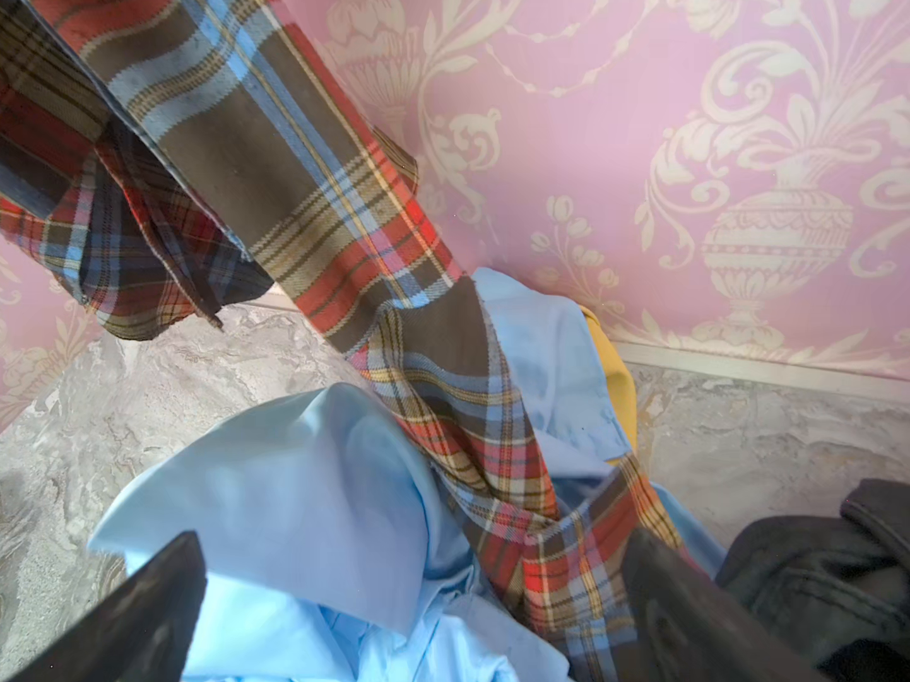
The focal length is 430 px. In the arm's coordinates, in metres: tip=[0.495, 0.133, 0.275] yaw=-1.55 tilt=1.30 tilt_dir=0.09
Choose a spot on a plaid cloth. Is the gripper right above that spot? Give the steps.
Plaid cloth: at (320, 203)
Going straight down, the gripper lands at: (479, 667)
Gap right in the image: about -0.019 m
Gap up in the image: about 0.093 m
Image right, in the arm's axes = (cos(yaw), sin(yaw)) = (cos(-1.55), sin(-1.55)) = (0.021, -1.000)
Image up, in the arm's axes = (-sin(yaw), cos(yaw)) = (1.000, 0.021)
Move = gap right * image right + gap up * image up = -0.019 * (0.021, -1.000) + 0.093 * (1.000, 0.021) = (0.093, 0.021) m
Target = tip + move = (0.495, 0.133) + (0.093, 0.021) = (0.588, 0.154) m
Length of the move = sqrt(0.093^2 + 0.021^2) = 0.095 m
Lined up (within 0.02 m)? 0.095 >= 0.02, so no
